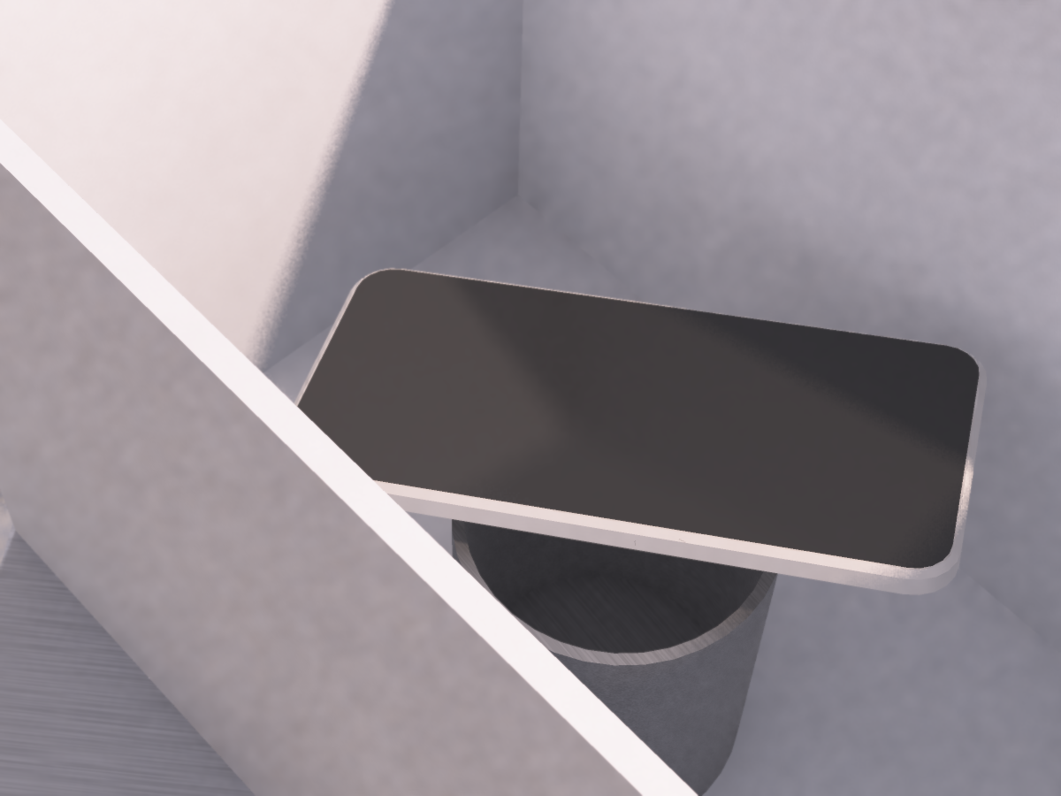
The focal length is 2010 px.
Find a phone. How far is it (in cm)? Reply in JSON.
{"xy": [656, 426], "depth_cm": 47.1}
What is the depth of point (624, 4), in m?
0.55
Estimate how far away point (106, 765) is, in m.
0.55
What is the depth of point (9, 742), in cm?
54.8
